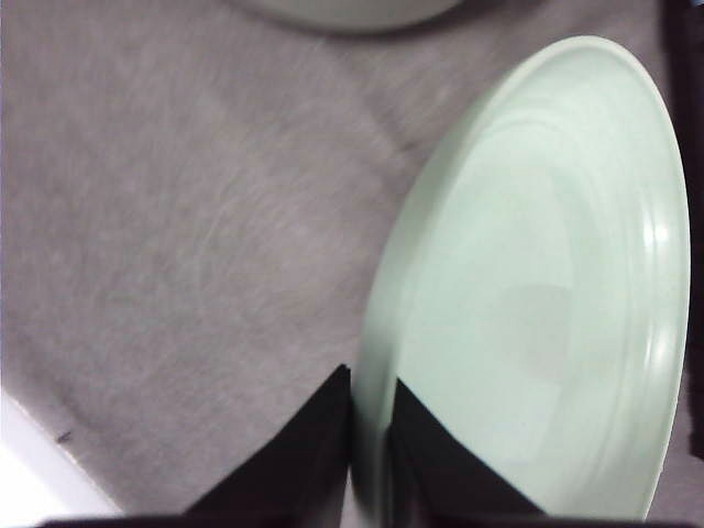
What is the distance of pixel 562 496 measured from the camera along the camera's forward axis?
19.8cm

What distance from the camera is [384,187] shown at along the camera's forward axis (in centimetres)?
30.1

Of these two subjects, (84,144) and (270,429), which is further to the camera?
(270,429)

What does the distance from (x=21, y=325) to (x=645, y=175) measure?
0.289 metres

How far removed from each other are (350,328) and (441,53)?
0.582ft

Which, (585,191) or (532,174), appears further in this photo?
(585,191)

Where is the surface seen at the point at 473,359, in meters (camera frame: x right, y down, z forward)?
(0.033, 0.028, 0.146)

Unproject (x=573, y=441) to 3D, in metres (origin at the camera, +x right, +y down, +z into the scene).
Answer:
(0.085, 0.072, 0.200)

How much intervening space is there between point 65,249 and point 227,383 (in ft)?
0.359

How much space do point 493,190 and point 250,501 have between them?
0.101m

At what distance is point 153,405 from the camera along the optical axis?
0.894 ft

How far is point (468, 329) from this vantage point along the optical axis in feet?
0.465

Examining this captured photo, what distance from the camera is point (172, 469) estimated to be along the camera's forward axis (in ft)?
0.914

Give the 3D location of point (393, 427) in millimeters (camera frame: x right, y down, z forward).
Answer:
(6, 31, 95)

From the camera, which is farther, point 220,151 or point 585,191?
point 220,151

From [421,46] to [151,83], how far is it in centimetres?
15.6

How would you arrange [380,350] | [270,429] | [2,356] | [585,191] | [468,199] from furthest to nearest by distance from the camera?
[270,429] > [2,356] > [585,191] > [468,199] > [380,350]

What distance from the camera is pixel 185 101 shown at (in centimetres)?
26.3

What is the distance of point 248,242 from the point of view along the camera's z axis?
27.8 cm

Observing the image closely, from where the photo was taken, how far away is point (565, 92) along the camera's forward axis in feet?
0.466

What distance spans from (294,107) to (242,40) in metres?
0.043

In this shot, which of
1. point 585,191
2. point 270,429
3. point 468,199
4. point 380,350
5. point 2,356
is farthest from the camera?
point 270,429

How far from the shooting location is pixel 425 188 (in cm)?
10.3
